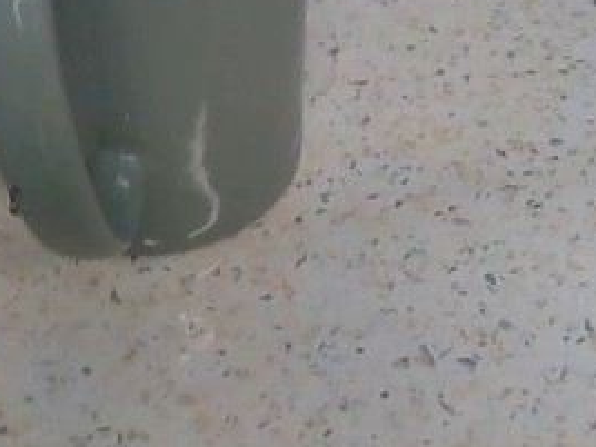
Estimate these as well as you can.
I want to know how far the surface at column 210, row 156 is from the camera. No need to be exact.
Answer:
It's 0.19 meters away.
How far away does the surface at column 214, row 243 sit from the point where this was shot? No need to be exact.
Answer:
The surface at column 214, row 243 sits about 0.22 meters away.
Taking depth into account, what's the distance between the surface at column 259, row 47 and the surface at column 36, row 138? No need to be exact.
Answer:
Somewhere around 0.06 meters.
